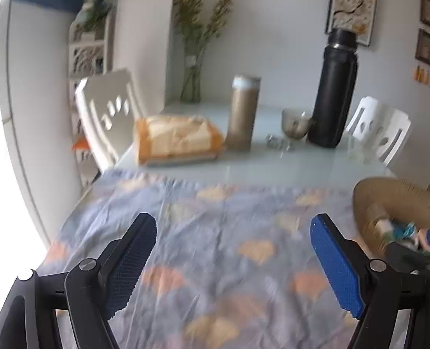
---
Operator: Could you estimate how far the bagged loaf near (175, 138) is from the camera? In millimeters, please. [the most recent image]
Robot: Measured from the camera, the bagged loaf near (175, 138) is 510 mm away.
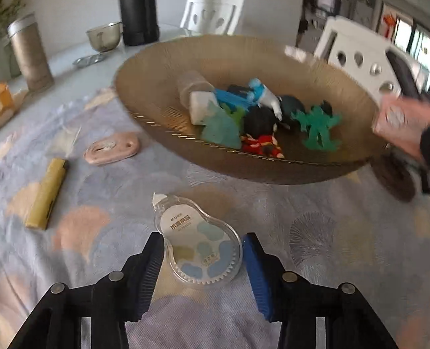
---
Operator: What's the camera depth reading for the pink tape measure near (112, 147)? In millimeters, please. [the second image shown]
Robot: In camera coordinates, the pink tape measure near (112, 147) has a depth of 178 mm.
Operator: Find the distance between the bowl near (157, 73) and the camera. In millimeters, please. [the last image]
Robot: The distance between the lens and the bowl near (157, 73) is 208 mm.
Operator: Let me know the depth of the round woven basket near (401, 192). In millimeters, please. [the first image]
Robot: The picture puts the round woven basket near (401, 192) at a depth of 383 mm.
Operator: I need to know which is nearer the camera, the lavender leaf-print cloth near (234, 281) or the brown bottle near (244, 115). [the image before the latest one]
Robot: For the lavender leaf-print cloth near (234, 281) versus the brown bottle near (244, 115), closer to the camera is the lavender leaf-print cloth.
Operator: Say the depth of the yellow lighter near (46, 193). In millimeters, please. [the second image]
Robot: The yellow lighter near (46, 193) appears at a camera distance of 137 mm.
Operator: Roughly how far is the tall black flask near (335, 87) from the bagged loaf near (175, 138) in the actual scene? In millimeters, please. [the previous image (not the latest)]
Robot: A string stretched from the tall black flask near (335, 87) to the bagged loaf near (175, 138) would measure 483 mm.
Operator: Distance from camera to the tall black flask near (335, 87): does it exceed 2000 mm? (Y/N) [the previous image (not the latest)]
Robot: N
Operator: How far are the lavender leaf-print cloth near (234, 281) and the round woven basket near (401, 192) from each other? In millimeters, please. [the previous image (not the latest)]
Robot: The distance from the lavender leaf-print cloth near (234, 281) to the round woven basket near (401, 192) is 385 mm.
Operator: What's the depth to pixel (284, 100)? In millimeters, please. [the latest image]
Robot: In camera coordinates, pixel (284, 100) has a depth of 198 mm.
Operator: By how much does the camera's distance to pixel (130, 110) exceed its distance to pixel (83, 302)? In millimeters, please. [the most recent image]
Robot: Measured from the camera, pixel (130, 110) sits behind pixel (83, 302) by 55 mm.
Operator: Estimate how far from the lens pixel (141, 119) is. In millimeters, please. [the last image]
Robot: Pixel (141, 119) has a depth from the camera of 104 mm.
